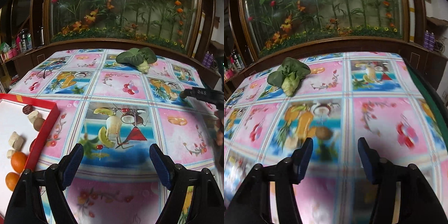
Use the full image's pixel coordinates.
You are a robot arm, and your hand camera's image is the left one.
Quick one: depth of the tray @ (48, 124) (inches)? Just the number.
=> 6.1
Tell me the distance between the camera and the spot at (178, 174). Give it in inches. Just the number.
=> 2.2
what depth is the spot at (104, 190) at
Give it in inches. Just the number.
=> 4.3
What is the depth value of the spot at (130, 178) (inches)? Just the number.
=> 4.8
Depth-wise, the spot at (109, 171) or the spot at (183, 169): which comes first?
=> spot at (183, 169)
